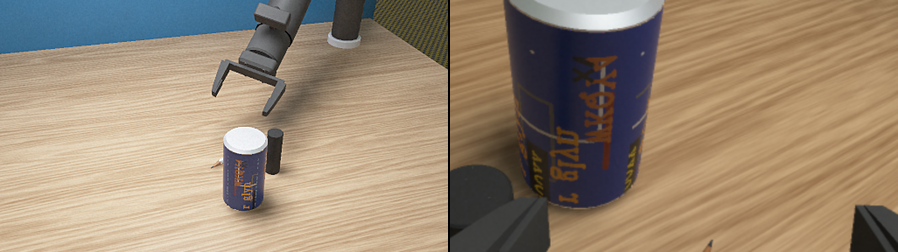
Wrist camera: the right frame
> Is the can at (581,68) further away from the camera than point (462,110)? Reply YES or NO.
NO
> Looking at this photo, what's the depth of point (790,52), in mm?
Approximately 405 mm
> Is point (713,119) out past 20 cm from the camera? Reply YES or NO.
YES
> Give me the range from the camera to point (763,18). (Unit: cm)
Approximately 43.6 cm
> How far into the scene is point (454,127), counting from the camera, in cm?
Approximately 29.5 cm
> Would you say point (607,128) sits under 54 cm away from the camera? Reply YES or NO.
YES
